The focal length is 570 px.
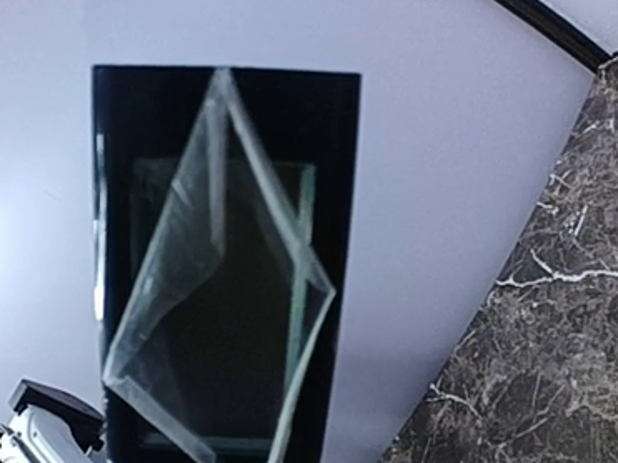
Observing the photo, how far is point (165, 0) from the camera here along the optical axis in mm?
724

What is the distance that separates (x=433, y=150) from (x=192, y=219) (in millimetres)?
738

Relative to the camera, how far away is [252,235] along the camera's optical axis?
0.204ft

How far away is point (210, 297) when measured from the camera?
0.06 m

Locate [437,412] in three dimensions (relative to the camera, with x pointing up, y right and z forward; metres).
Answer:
(-0.223, 0.165, 0.682)

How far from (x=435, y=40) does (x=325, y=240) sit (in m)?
0.77

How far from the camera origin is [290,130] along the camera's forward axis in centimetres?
6.1

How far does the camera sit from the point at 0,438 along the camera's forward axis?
0.45 metres

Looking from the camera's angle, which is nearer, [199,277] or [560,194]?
[199,277]

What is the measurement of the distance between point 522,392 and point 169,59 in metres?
0.59

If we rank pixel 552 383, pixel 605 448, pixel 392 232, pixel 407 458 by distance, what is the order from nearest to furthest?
pixel 605 448, pixel 552 383, pixel 407 458, pixel 392 232

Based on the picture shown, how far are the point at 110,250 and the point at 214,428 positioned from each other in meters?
0.03

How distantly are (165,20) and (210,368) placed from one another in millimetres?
749

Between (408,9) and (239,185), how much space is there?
2.545ft

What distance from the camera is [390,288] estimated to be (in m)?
0.77

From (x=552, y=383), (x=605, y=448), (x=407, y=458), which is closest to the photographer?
(x=605, y=448)

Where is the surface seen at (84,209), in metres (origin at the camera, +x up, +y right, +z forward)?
(0.031, -0.305, 0.733)

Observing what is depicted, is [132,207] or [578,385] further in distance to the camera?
[578,385]

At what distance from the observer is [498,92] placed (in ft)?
2.54

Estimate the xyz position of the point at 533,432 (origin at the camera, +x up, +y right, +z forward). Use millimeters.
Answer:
(-182, 214, 485)

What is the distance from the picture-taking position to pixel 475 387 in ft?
2.07

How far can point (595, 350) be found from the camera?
46.7 centimetres

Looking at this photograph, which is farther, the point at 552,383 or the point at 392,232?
the point at 392,232
